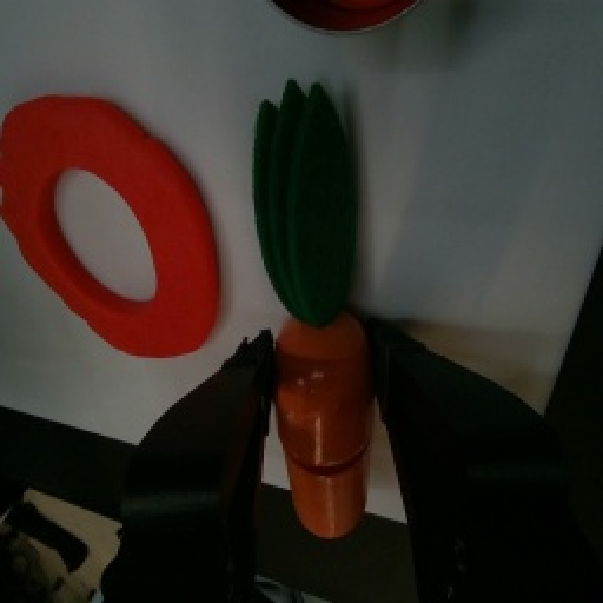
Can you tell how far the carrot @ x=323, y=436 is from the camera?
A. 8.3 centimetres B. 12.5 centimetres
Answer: B.
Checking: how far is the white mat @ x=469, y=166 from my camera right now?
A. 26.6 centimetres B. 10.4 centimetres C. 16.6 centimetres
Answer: B.
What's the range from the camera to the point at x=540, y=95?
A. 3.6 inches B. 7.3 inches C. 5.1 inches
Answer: A.
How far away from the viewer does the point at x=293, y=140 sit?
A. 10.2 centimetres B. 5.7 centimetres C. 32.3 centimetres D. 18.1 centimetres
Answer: A.
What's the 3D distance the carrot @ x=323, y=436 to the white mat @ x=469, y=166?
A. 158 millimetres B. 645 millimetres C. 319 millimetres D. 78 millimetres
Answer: D.
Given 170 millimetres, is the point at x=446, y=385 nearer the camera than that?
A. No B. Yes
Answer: B.
